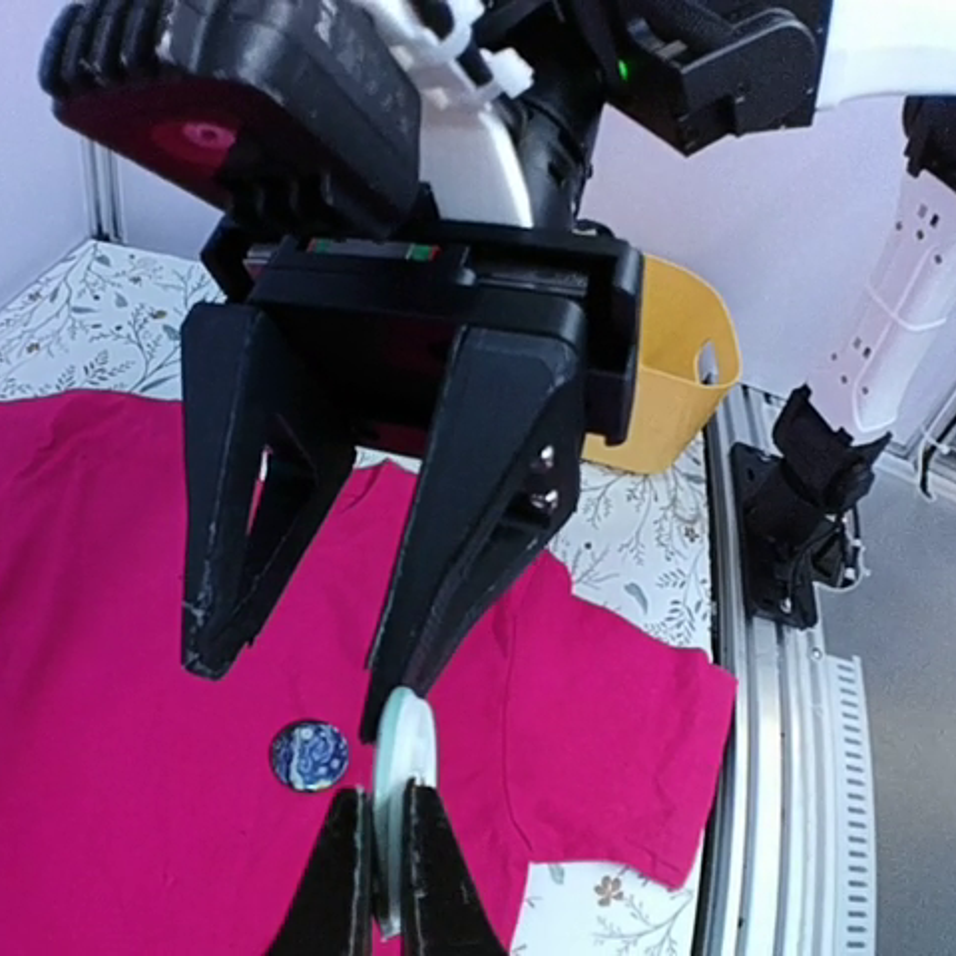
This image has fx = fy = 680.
[INFO] gripper aim correction toward the pale white-green disc located at (405,767): Right by 0.3 centimeters, up by 0.9 centimeters
